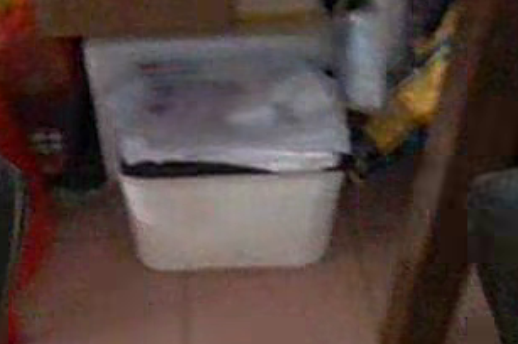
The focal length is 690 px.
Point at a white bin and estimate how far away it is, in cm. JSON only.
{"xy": [233, 220], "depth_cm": 98.2}
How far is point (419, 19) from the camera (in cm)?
100.9
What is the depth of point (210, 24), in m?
1.059
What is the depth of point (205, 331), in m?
0.983
